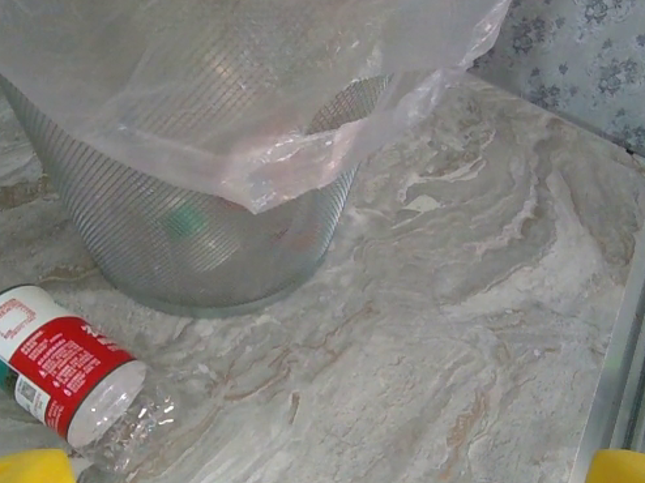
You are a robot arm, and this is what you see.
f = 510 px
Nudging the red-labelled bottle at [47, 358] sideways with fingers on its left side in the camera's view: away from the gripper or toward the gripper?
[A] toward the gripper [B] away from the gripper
[A]
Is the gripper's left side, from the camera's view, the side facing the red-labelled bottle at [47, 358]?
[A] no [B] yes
[B]
